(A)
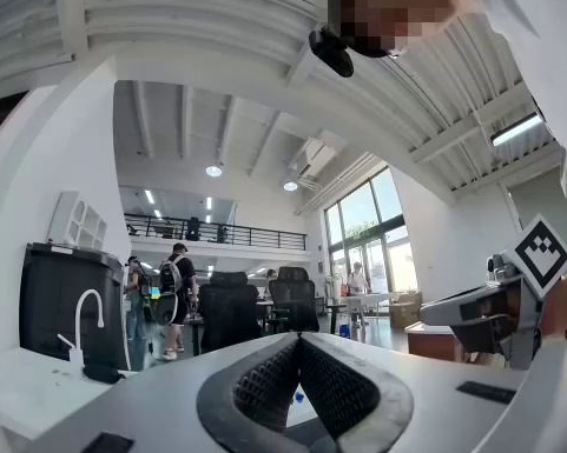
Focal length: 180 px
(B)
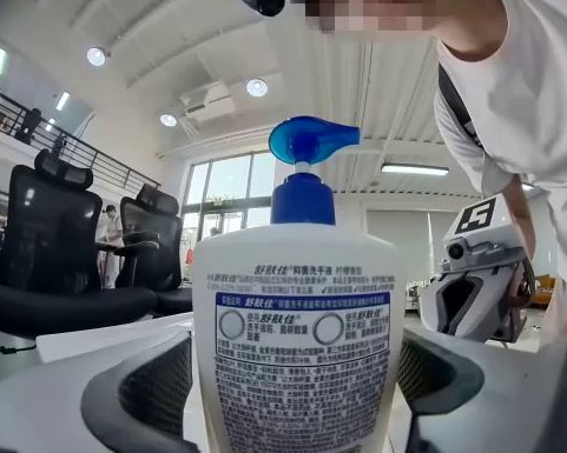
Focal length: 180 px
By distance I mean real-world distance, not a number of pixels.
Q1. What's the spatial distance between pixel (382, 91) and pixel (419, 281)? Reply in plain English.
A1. Going straight from pixel (382, 91) to pixel (419, 281) covers 13.4ft.

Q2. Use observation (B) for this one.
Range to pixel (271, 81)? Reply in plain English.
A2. Relative to the camera, pixel (271, 81) sits at a depth of 13.4ft.

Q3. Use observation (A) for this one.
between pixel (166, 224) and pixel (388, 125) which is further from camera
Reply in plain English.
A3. Comparing how far pixel (166, 224) and pixel (388, 125) are from the camera, the farther is pixel (166, 224).

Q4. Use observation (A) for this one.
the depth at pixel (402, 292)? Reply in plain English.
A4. The camera's distance to pixel (402, 292) comes out to 12.0ft.

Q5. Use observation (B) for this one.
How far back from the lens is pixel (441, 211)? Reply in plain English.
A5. The distance between the lens and pixel (441, 211) is 12.2ft.

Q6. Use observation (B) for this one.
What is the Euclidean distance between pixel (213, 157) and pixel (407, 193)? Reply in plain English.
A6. Pixel (407, 193) lies at a distance from pixel (213, 157) of about 20.5ft.

